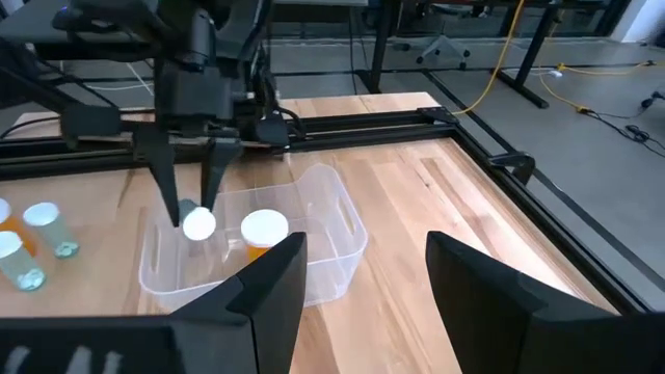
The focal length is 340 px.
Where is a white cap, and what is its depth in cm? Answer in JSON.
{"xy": [264, 226], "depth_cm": 31.5}
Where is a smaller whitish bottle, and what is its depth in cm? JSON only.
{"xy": [19, 268], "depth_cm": 30.9}
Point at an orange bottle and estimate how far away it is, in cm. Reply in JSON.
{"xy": [10, 222], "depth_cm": 31.6}
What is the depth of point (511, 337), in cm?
6.2
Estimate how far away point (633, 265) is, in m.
1.559
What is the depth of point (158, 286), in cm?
28.0
